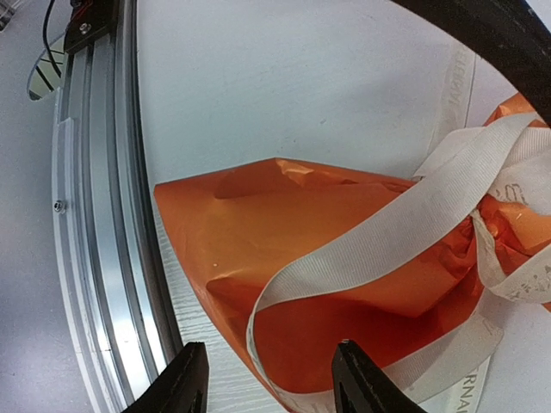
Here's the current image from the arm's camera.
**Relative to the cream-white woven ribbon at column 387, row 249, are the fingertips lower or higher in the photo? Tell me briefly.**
The fingertips are lower in the photo.

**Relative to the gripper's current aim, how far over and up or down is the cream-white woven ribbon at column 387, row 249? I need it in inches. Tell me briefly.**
The offset is 1.7 in right and 1.0 in up.

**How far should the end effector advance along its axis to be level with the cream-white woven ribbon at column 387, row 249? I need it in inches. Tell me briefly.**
Close to 1.0 in.

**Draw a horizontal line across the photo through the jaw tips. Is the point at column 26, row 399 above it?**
No.

